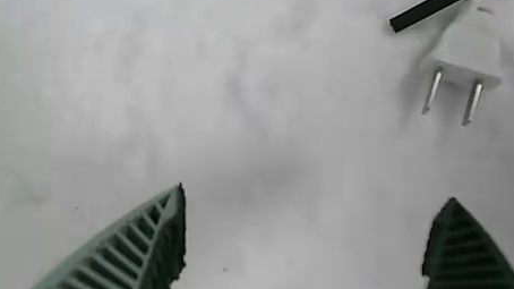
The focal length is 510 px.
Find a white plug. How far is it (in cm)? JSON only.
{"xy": [464, 59], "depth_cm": 14.9}
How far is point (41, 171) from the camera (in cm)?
16.6
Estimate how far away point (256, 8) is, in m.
0.166
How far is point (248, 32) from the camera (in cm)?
16.5
